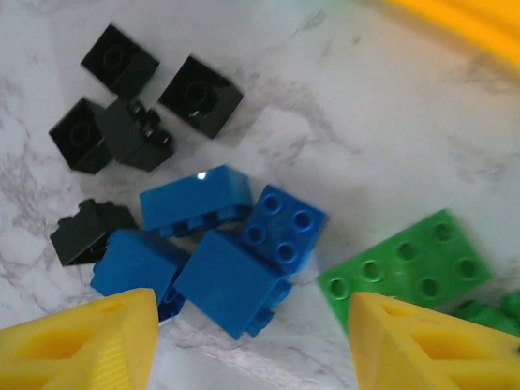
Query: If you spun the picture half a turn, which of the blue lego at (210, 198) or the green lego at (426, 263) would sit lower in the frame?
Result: the blue lego
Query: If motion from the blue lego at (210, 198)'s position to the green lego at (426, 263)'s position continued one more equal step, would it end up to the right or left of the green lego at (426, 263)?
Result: right
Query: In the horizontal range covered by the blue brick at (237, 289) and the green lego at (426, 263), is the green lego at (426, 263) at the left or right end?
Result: right
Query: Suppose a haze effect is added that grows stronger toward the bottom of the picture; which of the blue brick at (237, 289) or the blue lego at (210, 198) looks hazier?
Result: the blue brick
